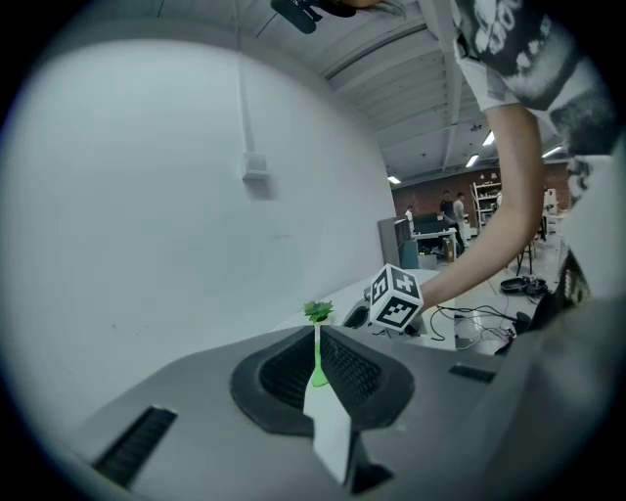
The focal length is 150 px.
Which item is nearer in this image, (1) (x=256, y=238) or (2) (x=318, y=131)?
(1) (x=256, y=238)

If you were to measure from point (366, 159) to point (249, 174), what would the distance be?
51.53 inches

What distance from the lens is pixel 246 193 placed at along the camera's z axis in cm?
46.5

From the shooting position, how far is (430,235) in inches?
112.26

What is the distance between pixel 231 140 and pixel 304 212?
41.6cm

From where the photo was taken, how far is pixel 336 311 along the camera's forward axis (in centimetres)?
53.0

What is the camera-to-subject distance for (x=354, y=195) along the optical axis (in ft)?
3.318

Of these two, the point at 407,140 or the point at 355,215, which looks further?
the point at 407,140

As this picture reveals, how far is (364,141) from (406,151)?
2.725 metres

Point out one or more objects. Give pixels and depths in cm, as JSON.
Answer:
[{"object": "small box", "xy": [257, 165], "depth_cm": 45.1}]

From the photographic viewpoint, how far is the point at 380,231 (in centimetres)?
129.2

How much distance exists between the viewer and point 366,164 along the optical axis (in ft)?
4.164

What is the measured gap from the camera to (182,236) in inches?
12.67

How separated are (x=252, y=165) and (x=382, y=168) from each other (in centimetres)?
186.5

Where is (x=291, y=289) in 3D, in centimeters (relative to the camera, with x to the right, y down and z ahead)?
(-8.7, 15.4, 57.3)

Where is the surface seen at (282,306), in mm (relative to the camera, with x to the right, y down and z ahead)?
(-120, 214, 534)

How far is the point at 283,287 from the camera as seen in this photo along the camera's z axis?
0.544 meters

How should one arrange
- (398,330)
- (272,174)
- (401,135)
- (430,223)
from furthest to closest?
(430,223)
(401,135)
(272,174)
(398,330)
